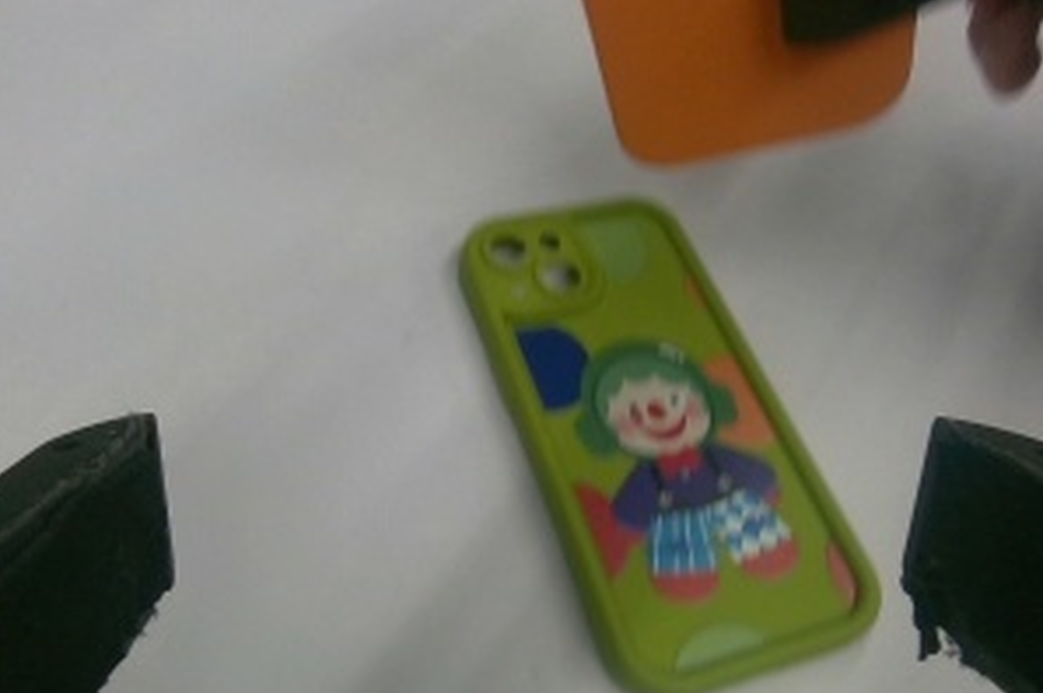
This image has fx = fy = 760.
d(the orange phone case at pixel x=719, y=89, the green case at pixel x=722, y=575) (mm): 126
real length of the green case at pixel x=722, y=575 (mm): 148
